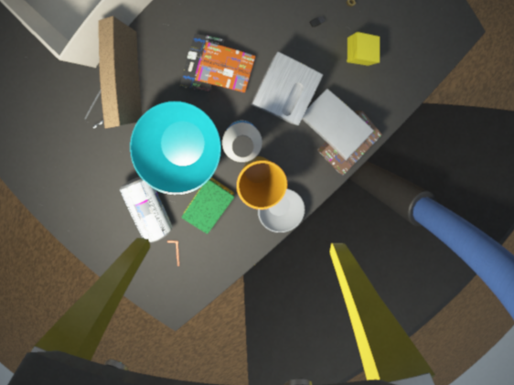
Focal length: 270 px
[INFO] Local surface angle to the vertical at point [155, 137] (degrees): 41 degrees
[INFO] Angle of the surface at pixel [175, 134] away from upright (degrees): 90 degrees
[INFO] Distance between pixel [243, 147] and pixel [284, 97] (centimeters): 13.3 centimeters
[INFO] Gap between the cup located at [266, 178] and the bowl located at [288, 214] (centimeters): 0.9 centimeters
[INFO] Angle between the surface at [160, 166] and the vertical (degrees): 36 degrees
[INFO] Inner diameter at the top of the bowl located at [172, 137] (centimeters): 15.6 centimeters
